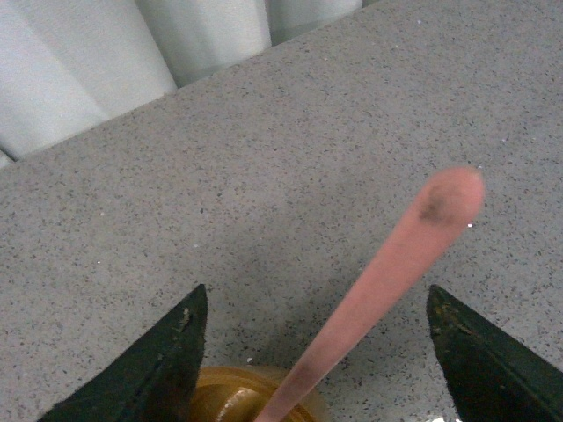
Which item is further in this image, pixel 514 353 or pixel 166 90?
pixel 166 90

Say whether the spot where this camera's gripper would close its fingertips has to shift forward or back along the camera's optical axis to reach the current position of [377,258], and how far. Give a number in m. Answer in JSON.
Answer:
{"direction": "back", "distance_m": 0.045}

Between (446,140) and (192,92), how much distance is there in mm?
230

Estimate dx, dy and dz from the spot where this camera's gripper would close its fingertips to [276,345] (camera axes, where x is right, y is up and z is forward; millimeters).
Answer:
(-11, -64, 133)

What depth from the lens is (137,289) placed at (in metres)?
0.257

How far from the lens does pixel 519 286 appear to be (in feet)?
0.771

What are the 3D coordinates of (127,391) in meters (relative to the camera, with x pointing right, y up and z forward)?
(-0.028, -0.032, 0.062)

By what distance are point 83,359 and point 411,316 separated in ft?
0.747

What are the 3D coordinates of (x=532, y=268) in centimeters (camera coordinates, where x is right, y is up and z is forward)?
(17.2, -3.7, 23.8)

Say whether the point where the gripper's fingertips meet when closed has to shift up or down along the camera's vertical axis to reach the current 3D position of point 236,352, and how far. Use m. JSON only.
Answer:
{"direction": "down", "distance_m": 0.069}

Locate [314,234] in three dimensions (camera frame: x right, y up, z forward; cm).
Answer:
(2.4, -1.4, 26.3)

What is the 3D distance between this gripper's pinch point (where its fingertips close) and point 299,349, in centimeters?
14.7

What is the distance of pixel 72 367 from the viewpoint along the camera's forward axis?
0.240 metres

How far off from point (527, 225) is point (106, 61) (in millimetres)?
347

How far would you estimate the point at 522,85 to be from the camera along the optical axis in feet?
0.981

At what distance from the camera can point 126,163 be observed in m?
0.303

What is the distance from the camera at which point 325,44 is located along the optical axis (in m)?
0.338

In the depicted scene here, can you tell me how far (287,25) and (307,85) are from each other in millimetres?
99

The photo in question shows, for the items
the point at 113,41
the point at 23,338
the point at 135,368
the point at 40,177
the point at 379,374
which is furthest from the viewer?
the point at 40,177

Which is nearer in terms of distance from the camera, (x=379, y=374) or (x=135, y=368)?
(x=135, y=368)

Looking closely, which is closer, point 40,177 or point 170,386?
point 170,386

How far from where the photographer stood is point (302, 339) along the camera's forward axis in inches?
9.19

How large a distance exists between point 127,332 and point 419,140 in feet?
0.879

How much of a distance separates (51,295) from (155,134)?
0.510 ft

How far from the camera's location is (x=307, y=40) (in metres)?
0.343

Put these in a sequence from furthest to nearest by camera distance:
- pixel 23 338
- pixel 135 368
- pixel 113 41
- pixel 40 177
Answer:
pixel 40 177 > pixel 113 41 > pixel 23 338 > pixel 135 368

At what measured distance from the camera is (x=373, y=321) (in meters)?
0.062
